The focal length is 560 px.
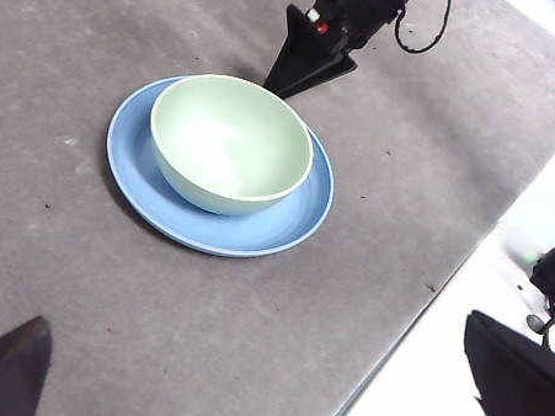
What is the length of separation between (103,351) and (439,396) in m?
0.258

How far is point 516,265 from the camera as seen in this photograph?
559 millimetres

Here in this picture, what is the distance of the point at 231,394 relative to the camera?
38.4 centimetres

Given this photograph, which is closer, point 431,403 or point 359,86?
point 431,403

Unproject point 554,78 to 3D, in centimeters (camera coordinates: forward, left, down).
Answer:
(83.9, -40.9, -19.2)

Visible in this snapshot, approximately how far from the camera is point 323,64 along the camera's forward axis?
52.3 cm

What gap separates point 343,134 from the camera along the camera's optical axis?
595 mm

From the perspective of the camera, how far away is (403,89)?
685mm

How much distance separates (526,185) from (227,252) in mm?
399

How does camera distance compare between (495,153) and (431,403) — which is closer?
(431,403)

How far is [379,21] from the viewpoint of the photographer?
48.8 cm

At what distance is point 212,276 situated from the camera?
43.4cm

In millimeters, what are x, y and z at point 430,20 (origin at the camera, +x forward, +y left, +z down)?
(815, -221, -273)

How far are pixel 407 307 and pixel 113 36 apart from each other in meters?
0.387

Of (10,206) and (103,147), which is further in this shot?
(103,147)

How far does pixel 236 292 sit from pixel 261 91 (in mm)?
181

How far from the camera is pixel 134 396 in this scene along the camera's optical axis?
1.181 feet

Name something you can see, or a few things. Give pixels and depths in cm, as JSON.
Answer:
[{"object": "bowl", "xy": [228, 139], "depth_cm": 52.0}]
